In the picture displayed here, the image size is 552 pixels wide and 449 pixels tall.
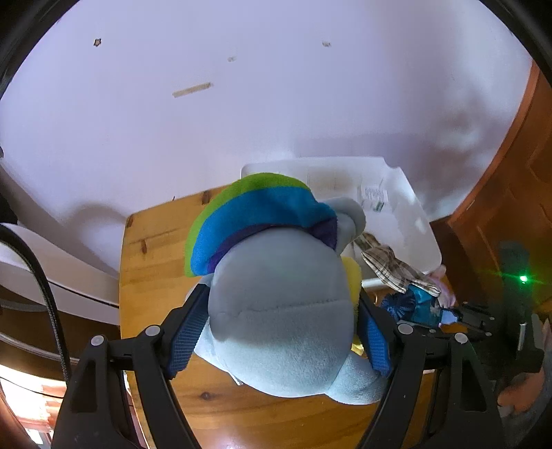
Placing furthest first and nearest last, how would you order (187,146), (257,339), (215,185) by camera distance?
(215,185) → (187,146) → (257,339)

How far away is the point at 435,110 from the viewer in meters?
0.35

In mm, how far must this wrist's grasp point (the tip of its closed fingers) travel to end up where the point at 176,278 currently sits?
260

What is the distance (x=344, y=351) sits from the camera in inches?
3.03

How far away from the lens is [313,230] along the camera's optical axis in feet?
0.34

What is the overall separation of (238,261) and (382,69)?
40.7 cm

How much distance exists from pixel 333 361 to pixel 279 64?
349 millimetres

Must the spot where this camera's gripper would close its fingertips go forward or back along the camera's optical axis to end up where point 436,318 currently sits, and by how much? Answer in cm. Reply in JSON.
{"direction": "forward", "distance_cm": 4.1}

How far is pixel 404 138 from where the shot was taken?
414mm

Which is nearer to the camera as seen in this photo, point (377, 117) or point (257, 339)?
point (257, 339)

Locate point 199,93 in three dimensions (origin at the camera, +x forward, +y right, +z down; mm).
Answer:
(258, -114, -203)

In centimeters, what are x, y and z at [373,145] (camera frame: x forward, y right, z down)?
(42.0, 22.2, -18.8)

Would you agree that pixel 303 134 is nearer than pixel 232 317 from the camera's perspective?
No

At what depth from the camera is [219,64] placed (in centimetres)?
22.9

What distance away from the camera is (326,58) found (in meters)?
0.25

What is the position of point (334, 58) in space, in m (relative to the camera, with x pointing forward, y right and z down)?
(0.249, 0.094, -0.272)

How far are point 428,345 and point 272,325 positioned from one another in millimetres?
66

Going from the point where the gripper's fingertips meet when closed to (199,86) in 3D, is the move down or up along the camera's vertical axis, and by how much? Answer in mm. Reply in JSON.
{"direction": "up", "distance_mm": 245}

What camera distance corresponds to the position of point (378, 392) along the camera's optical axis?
0.06 metres

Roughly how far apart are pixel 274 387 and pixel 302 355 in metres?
0.02

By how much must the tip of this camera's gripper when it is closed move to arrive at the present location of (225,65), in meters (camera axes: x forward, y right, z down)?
(0.102, -0.072, -0.269)

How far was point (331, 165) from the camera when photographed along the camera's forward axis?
1.210 feet

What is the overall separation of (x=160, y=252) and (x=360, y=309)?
363 mm

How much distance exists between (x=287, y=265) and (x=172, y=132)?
0.32 metres

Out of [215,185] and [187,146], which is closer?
[187,146]

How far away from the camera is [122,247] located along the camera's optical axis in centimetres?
36.1

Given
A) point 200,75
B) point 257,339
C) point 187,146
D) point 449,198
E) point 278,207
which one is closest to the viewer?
point 257,339
